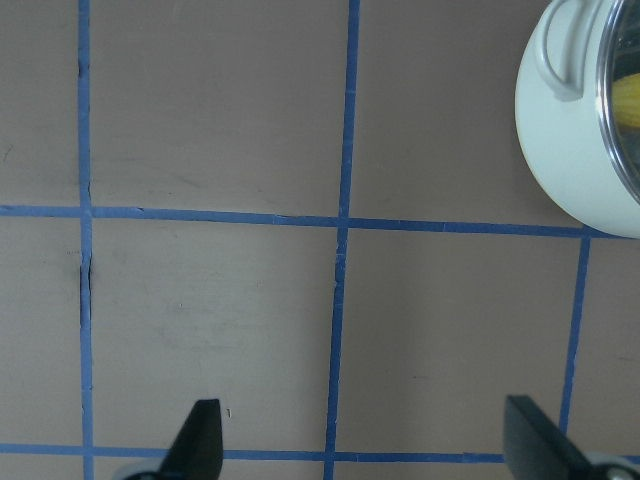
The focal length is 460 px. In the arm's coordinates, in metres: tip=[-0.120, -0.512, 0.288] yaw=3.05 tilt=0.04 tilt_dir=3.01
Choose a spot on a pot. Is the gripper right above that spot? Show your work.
Pot: pixel (578, 139)
Going straight down, the gripper lands at: (324, 269)
Gap right in the image ≈ 0.175 m
Gap up in the image ≈ 0.110 m
Image right, in the arm's axes = (cos(yaw), sin(yaw)) = (cos(3.05), sin(3.05)) = (-0.996, 0.091)
Image up, in the arm's axes = (-sin(yaw), cos(yaw)) = (-0.091, -0.996)
Move = gap right × image right + gap up × image up = 0.175 × (-0.996, 0.091) + 0.110 × (-0.091, -0.996) = (-0.184, -0.094) m
New position = tip + move = (-0.120, -0.512) + (-0.184, -0.094) = (-0.304, -0.606) m
Length of the move = √((-0.184)² + (-0.094)²) = 0.207 m
Lined up (within 0.02 m)? 0.207 ≥ 0.02, so no
